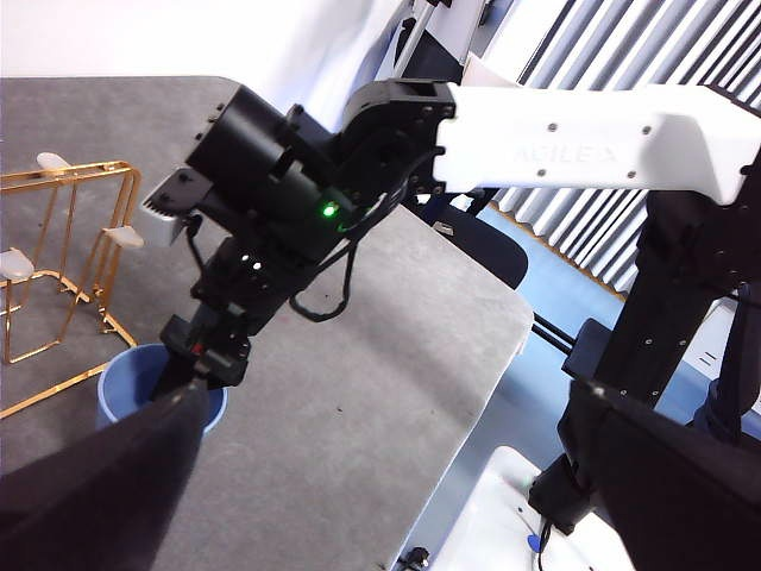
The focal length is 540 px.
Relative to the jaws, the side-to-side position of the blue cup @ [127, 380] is 7.4 inches left.
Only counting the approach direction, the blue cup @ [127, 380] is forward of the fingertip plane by 9.0 inches.
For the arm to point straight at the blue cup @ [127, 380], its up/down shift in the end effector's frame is 5.1 inches down.
